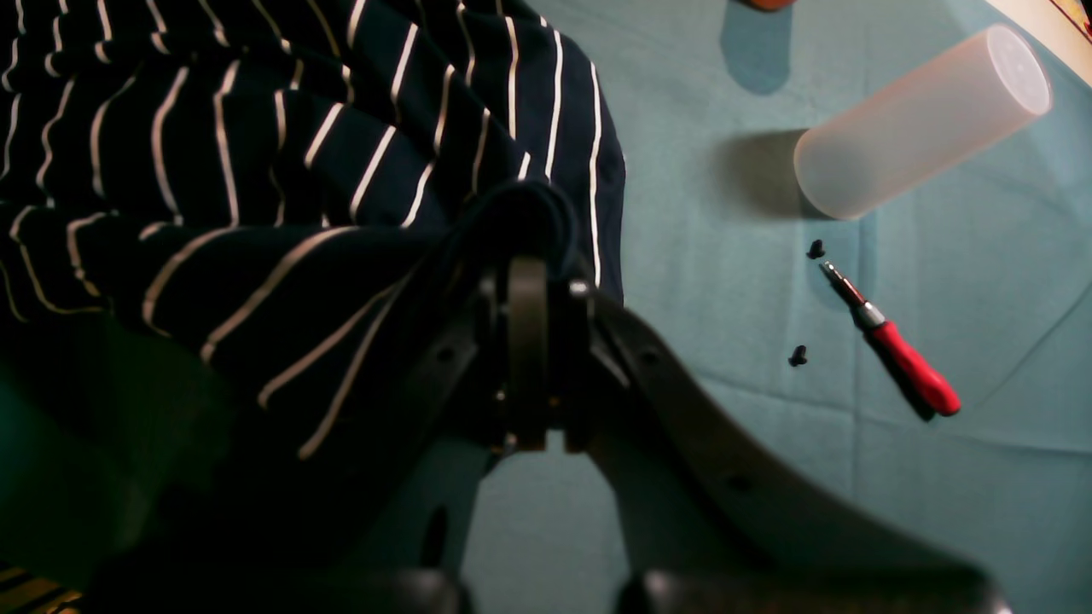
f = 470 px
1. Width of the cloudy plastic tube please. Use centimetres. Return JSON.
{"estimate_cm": 6.9}
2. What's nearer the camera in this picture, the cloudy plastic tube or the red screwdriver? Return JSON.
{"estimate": "cloudy plastic tube"}
